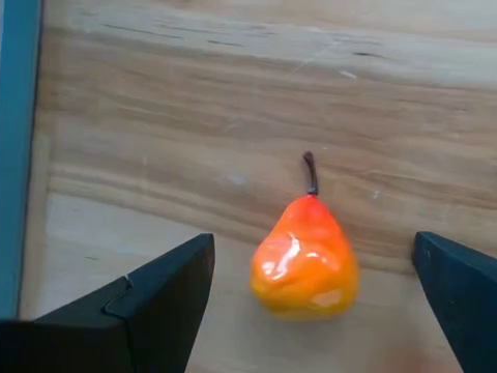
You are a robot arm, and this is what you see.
Work out how far left or right the glossy orange pear is from the claw. (Unit: centimeters) Reply in plain English. Answer: 0.7 centimetres to the left, more or less.
